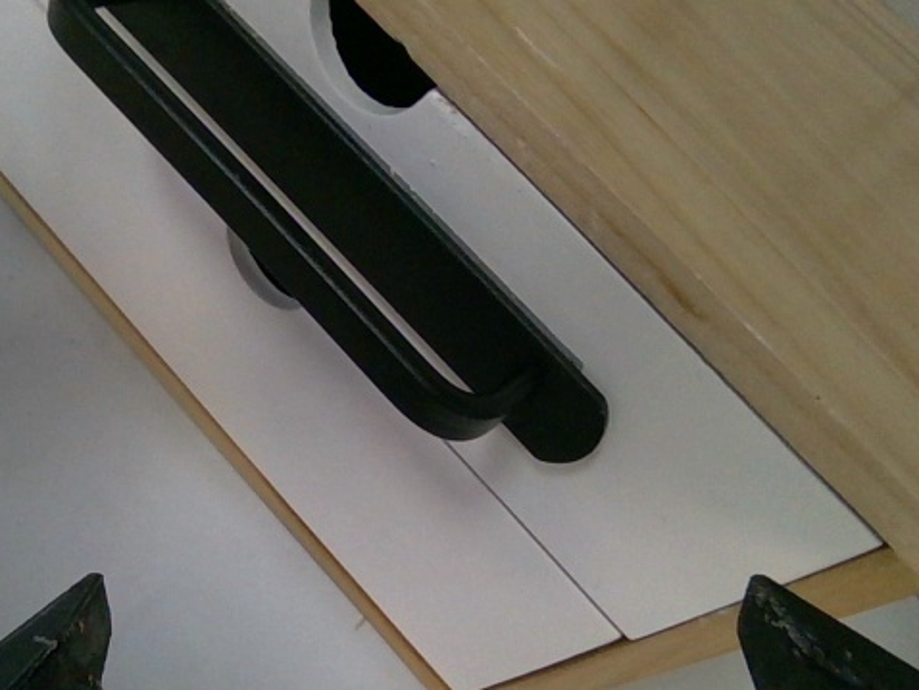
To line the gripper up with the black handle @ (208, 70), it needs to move 2 inches left.
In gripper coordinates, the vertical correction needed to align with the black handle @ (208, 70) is 2 inches up.
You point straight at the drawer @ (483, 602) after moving 1 inch right and 4 inches down.
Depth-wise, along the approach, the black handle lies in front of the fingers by 6 inches.
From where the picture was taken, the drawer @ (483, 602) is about 10 inches away.
